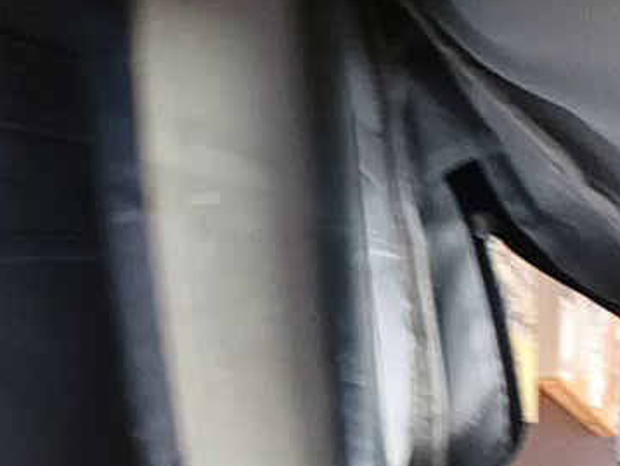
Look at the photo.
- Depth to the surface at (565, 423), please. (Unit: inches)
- 17.8 in.
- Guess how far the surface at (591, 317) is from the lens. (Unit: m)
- 0.478 m.
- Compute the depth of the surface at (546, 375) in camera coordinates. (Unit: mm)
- 402 mm.
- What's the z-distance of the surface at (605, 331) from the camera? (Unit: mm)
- 503 mm.
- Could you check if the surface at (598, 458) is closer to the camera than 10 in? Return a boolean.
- False
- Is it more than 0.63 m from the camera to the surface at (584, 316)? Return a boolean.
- False
